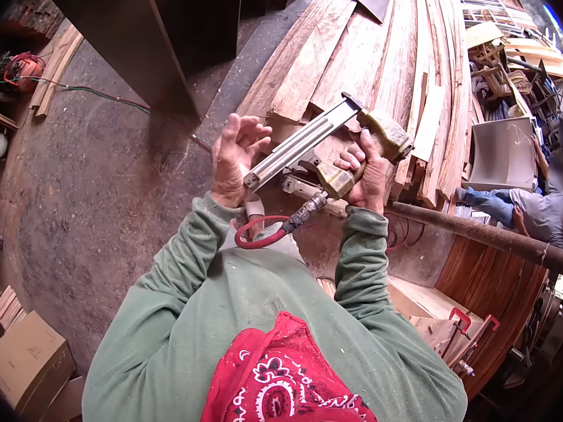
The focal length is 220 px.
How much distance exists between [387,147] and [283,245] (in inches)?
17.50

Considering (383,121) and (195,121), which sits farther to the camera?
(195,121)

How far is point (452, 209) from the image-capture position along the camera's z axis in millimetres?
1346

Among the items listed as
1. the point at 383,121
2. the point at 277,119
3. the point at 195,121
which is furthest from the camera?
the point at 195,121

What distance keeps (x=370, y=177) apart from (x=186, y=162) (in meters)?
1.15

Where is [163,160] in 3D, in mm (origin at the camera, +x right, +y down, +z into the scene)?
(-719, -305, 1163)

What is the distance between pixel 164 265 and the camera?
0.975 ft

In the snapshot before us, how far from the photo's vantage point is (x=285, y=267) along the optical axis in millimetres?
419

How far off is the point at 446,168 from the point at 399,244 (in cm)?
73.8

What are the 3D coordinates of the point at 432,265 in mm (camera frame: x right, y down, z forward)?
(1476, 541, 1695)

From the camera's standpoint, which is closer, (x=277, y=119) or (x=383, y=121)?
(x=383, y=121)

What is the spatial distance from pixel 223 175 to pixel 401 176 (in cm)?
95.7

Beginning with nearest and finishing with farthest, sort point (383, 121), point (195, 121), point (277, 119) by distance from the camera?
point (383, 121) < point (277, 119) < point (195, 121)

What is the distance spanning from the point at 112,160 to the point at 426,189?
2.00m

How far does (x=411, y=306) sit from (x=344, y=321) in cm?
105.3

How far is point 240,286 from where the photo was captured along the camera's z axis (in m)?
0.29

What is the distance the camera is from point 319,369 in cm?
14.4

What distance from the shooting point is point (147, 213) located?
1197 mm

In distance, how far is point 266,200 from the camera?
4.450 ft

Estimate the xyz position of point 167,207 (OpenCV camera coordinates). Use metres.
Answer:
(-0.707, -0.019, 1.217)

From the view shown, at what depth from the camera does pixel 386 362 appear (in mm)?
167

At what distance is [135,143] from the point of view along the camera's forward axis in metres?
1.09
